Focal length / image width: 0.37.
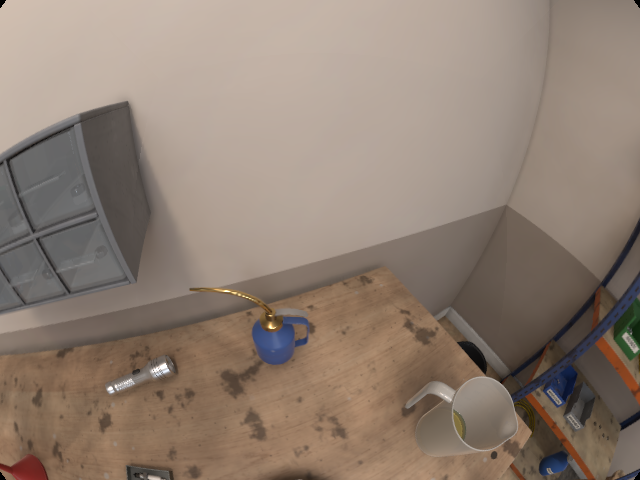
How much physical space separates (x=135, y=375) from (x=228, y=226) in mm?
348

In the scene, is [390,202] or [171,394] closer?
[171,394]

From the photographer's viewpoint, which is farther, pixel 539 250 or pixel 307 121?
pixel 539 250

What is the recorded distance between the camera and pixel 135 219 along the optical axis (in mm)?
234

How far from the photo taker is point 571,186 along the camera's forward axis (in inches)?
25.60

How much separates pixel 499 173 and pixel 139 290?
4.124 feet

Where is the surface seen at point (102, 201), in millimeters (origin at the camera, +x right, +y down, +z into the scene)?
(-192, -34, 146)

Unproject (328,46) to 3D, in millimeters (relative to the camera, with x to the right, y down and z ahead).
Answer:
(13, -302, 286)

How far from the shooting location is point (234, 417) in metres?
0.31

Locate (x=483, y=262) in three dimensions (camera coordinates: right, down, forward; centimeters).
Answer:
(101.8, 14.0, 123.7)

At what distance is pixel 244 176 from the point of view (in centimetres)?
36.1

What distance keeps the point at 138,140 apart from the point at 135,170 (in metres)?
0.04

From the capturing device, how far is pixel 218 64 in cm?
24.0

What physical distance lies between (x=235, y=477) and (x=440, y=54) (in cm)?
88.8

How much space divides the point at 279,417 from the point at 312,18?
2.111 feet

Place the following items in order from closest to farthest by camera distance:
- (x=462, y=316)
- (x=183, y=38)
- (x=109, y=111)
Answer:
(x=109, y=111), (x=183, y=38), (x=462, y=316)

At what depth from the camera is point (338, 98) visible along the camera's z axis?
35.0cm

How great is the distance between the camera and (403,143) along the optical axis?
469mm

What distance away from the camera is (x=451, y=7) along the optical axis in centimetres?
28.9

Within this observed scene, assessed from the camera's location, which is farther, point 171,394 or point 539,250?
point 539,250

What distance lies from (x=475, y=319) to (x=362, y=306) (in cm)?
130.9

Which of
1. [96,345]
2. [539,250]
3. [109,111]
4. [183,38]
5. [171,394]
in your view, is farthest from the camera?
[539,250]

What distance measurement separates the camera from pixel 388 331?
0.49 m
